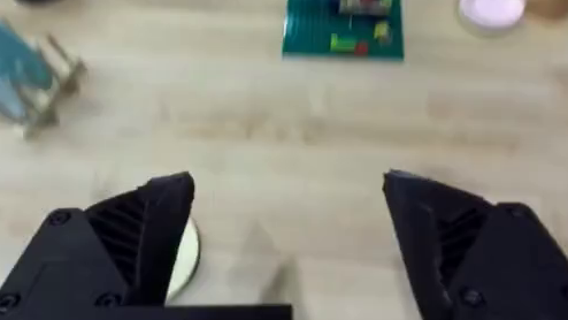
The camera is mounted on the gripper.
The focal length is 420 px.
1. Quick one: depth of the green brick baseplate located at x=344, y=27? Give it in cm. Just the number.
57.1
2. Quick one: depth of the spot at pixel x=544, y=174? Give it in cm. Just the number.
47.4
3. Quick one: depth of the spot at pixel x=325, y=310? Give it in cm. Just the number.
42.3
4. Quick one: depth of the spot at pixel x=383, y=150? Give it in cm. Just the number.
49.3
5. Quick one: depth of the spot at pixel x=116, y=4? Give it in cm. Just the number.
60.8
